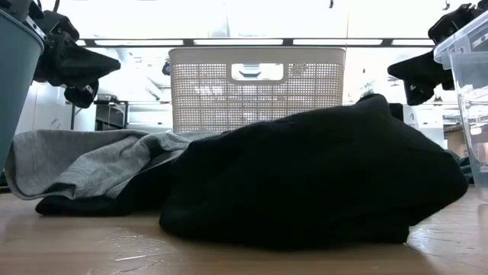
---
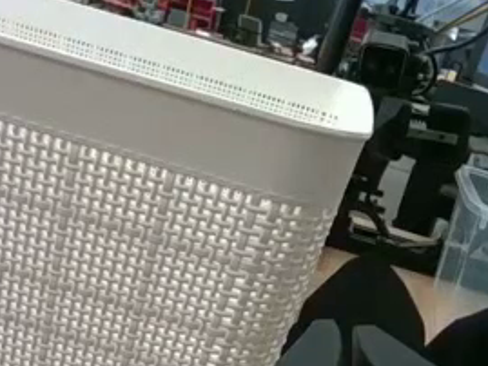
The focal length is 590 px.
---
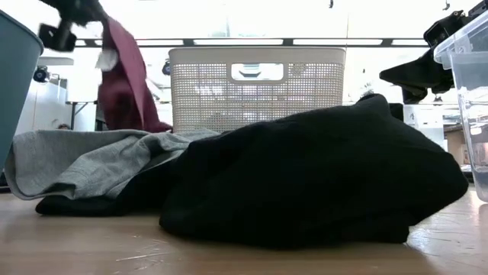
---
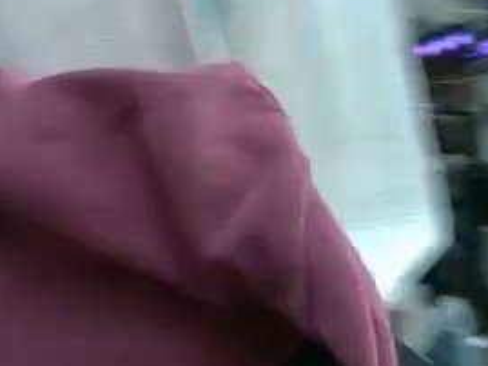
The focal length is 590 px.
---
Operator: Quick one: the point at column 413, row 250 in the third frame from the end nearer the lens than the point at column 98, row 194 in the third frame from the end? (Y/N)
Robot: N
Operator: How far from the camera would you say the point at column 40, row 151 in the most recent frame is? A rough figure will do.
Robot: 0.10 metres
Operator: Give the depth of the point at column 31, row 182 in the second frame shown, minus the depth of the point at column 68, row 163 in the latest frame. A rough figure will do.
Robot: 0.09 metres
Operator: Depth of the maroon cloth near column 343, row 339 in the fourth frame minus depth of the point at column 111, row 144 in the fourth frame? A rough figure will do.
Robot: -0.02 metres
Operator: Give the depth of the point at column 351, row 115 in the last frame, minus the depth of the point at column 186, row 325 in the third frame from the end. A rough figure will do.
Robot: 0.32 metres
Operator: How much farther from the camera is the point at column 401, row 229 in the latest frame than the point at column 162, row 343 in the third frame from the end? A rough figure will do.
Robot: 0.31 metres
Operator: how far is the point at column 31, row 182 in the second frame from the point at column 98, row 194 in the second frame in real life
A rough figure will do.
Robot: 0.02 metres
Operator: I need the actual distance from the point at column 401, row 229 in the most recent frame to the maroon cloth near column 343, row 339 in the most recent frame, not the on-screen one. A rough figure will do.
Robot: 0.44 metres
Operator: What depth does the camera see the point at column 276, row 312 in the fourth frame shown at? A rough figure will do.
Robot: 0.09 metres
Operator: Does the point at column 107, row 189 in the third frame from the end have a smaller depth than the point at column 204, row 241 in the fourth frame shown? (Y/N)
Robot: N
